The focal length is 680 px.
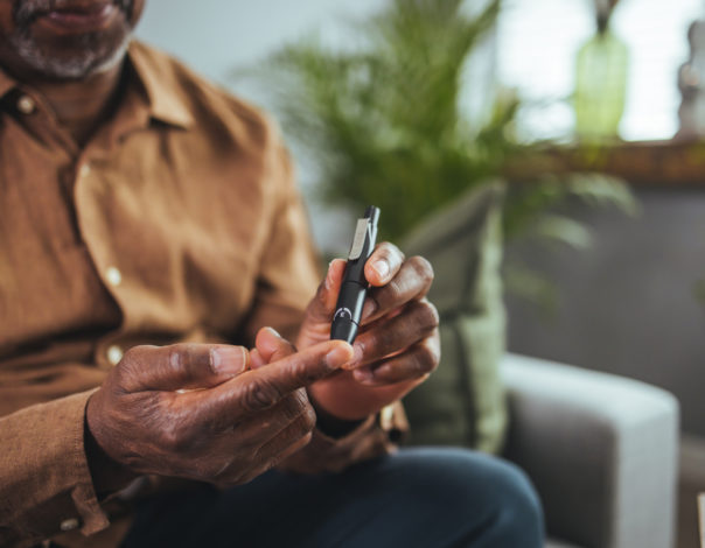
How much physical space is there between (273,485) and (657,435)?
1.89ft

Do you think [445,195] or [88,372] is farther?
[445,195]

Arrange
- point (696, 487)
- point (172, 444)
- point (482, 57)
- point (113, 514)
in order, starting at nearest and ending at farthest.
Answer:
point (172, 444) < point (113, 514) < point (696, 487) < point (482, 57)

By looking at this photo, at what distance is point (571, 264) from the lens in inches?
80.5

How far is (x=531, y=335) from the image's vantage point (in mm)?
2211

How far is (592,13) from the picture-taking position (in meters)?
1.94

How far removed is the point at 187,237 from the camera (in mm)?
869

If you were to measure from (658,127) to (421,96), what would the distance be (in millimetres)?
687

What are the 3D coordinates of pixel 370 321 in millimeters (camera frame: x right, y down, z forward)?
(15, 40, 586)

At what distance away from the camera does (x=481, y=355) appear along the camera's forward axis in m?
1.04

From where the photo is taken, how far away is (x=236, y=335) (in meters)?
0.94

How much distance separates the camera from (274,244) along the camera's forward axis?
3.17ft

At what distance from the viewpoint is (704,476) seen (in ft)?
5.75

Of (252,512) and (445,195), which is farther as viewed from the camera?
(445,195)

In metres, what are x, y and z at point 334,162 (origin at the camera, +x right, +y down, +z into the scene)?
(-0.05, -0.30, 1.83)

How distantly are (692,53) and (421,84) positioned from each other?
69 centimetres

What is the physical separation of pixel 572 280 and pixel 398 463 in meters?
1.39

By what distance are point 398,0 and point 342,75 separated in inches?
10.2

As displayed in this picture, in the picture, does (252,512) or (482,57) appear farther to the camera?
(482,57)

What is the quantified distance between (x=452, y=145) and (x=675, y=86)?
0.64 metres

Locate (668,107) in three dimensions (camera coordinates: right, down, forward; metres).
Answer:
(0.86, -0.45, 1.86)

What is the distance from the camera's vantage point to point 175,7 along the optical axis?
1509mm

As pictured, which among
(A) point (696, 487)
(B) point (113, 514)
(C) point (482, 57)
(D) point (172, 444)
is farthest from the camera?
(C) point (482, 57)
